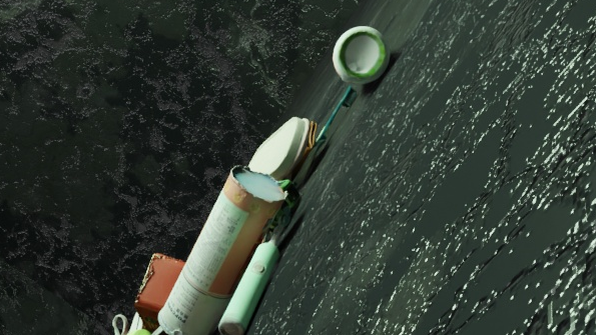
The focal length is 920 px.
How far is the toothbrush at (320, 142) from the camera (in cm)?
124.7
